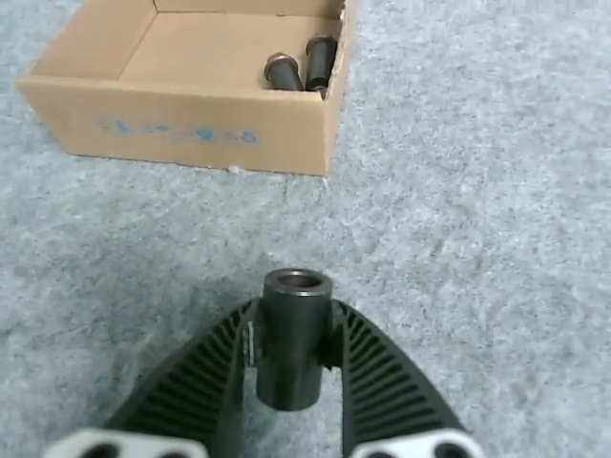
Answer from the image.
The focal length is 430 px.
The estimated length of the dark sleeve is 4 cm.
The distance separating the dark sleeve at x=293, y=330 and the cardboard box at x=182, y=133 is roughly 14 cm.
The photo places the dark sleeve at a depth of 12 cm.
